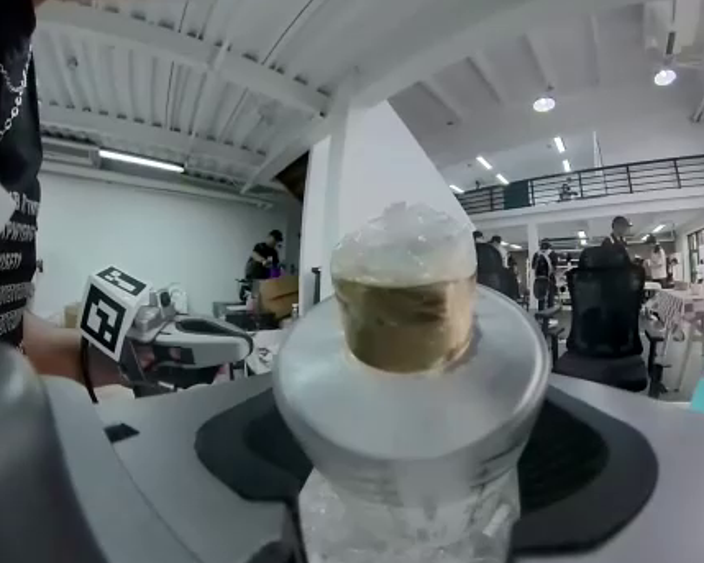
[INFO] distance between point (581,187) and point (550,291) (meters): 3.038
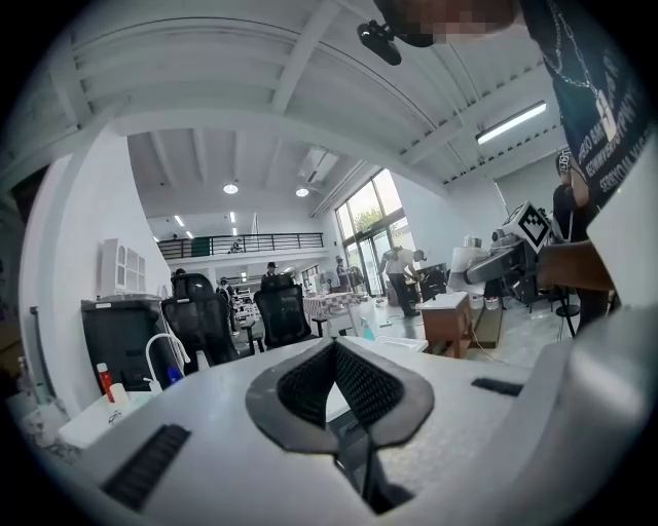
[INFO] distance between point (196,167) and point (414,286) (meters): 8.135
